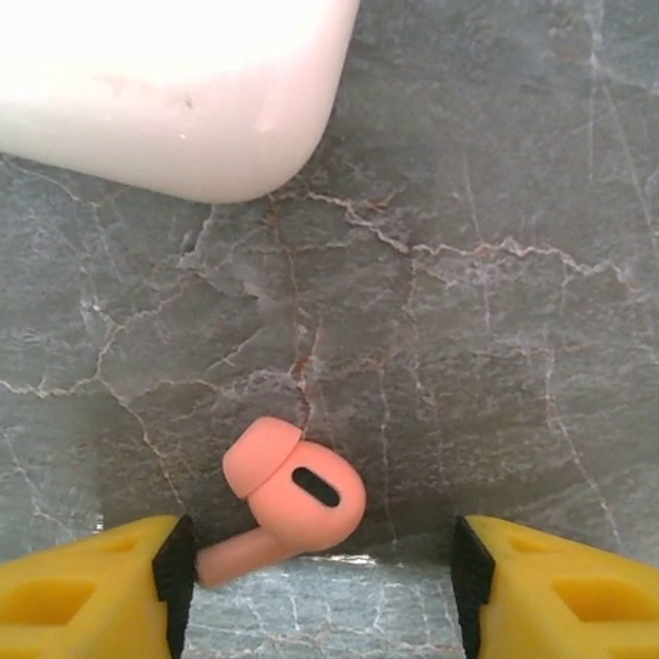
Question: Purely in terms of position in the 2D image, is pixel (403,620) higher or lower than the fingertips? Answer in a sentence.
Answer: Pixel (403,620) is lower in the 2D image.

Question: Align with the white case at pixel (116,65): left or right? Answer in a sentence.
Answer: With the gripper as reference, the white case at pixel (116,65) sits to the left.

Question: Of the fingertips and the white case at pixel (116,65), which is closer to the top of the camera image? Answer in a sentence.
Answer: The white case at pixel (116,65) is closer to the top edge than the fingertips.

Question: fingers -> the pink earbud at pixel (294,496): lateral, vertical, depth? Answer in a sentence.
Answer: In the tool frame, the pink earbud at pixel (294,496) is offset from the fingertips by 4 millimetres to the left, 17 millimetres up and 8 millimetres back.

